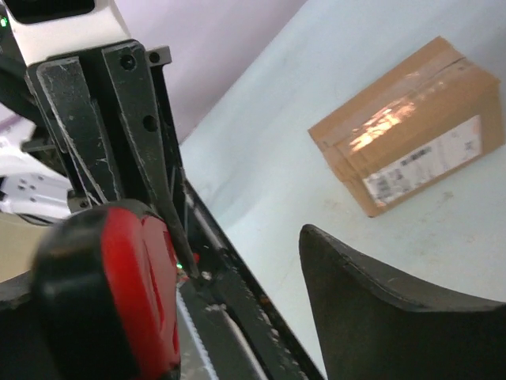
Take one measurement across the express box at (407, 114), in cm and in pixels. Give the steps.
Real size ~ 14.7 cm
Opposite edges: (381, 77), (450, 174)
Apparent size = sqrt((450 - 381)**2 + (174 - 77)**2) = 119 px
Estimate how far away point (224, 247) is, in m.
0.613
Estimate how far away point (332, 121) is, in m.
0.423
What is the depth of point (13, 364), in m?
0.066
